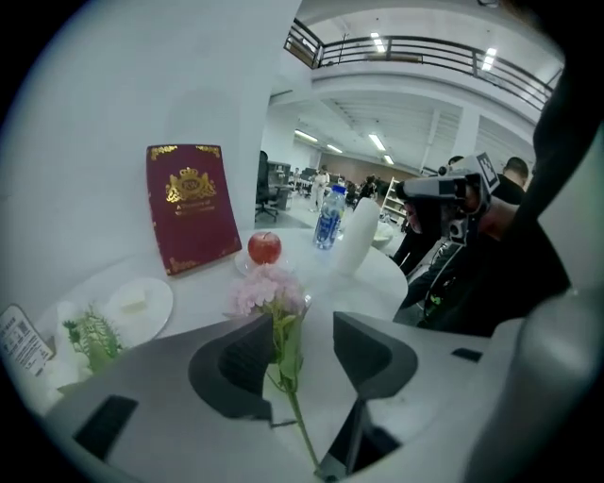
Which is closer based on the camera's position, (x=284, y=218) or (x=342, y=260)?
(x=342, y=260)

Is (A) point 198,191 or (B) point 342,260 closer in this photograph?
(A) point 198,191

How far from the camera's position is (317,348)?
19.4cm

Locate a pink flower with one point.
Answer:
(268, 291)

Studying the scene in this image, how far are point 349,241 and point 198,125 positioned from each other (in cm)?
48.6

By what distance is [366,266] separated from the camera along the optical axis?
0.43 m

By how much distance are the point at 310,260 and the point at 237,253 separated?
20.3 cm

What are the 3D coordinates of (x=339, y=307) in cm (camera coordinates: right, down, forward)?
(7.3, 13.4, 27.7)

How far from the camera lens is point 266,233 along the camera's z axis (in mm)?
334

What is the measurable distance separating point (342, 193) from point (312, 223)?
2696 mm

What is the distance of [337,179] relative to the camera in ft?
15.69

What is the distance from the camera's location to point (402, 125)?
7.252 feet

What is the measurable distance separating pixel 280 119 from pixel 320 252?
3985 mm

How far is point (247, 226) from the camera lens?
20.63 inches

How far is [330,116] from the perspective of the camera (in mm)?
2849

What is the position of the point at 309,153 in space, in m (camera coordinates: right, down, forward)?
(0.166, -3.084, 4.416)

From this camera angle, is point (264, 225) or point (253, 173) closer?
point (253, 173)

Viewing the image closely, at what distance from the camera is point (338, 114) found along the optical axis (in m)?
2.57
